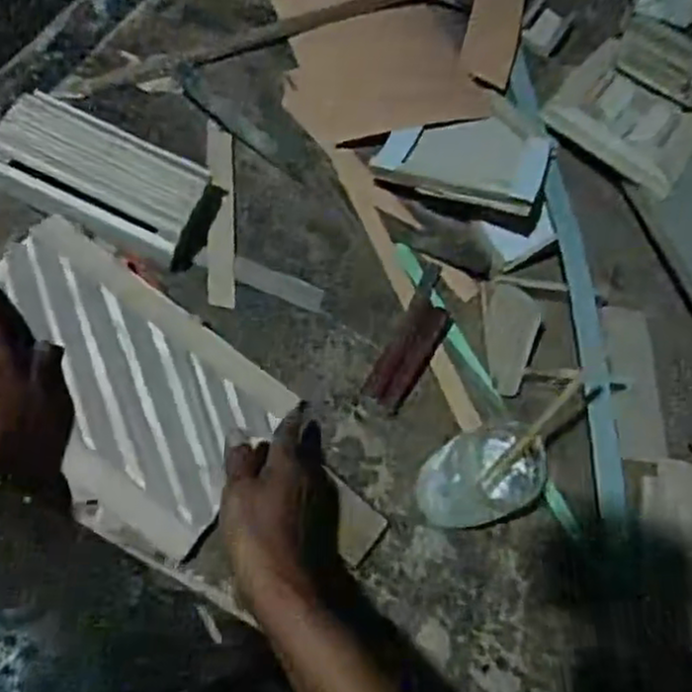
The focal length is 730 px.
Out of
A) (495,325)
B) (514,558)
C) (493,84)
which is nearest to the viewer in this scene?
(514,558)

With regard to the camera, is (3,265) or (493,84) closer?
(3,265)

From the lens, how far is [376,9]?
760mm

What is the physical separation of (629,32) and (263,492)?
0.67m

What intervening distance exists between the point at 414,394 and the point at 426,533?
0.11 metres

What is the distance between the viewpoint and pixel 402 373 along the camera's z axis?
603 millimetres

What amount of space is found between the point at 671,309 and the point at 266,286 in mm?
384

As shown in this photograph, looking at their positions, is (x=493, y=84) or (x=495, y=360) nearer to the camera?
(x=495, y=360)

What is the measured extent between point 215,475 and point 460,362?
233 mm

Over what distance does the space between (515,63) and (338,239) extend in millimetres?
314

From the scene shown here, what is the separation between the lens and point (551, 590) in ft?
1.88

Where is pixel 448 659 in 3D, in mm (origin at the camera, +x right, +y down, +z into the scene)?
(74, 228, 537)

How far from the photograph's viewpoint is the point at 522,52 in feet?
2.58

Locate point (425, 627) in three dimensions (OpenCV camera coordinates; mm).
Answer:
(58, 205, 539)

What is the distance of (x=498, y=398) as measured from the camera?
0.62 metres

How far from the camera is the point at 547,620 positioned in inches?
22.34

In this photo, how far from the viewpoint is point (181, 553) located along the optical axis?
19.43 inches

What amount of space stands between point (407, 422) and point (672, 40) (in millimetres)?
577

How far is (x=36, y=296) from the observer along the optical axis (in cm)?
52.1

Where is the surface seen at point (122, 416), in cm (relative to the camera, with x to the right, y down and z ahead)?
(-15.7, 4.9, 51.0)

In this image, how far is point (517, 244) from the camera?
2.232 ft

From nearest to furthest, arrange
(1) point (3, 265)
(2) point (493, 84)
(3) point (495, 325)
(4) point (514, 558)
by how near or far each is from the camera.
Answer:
(1) point (3, 265) → (4) point (514, 558) → (3) point (495, 325) → (2) point (493, 84)

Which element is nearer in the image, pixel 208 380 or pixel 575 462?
pixel 208 380
